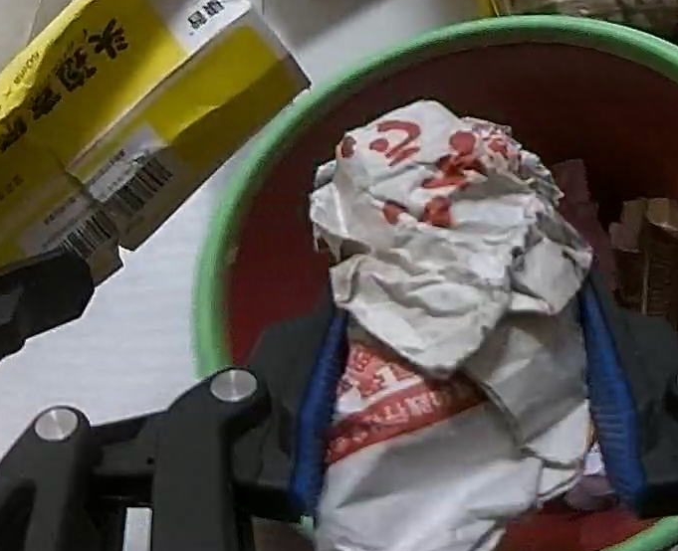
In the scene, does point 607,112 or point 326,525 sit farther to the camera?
point 607,112

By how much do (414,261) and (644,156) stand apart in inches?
9.42

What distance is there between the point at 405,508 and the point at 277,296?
0.212 metres

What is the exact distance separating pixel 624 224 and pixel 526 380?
0.267m

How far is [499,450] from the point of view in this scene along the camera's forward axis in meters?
0.095

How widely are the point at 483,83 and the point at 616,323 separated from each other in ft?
0.729

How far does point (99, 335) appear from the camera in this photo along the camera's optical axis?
0.333 m

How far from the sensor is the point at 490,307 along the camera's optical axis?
0.087 meters

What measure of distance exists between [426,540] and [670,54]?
0.690 ft

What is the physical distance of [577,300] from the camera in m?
0.099

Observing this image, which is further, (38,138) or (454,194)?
(38,138)

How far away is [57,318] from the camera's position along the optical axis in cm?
13.8

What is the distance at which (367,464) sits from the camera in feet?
0.303

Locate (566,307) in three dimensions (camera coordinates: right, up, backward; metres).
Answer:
(0.036, -0.006, -0.095)

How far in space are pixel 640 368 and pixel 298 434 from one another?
0.049 metres

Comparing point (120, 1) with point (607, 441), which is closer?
point (607, 441)

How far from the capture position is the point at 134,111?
133 millimetres

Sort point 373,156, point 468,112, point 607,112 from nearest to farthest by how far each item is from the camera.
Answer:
point 373,156 → point 607,112 → point 468,112

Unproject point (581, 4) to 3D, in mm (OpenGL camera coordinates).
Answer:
(122, 135, -270)

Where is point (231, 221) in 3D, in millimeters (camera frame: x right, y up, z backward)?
(-48, 22, -269)

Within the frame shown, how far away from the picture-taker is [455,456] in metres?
0.094

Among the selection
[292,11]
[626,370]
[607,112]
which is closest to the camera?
[626,370]

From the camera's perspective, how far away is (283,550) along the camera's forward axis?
10.57 inches
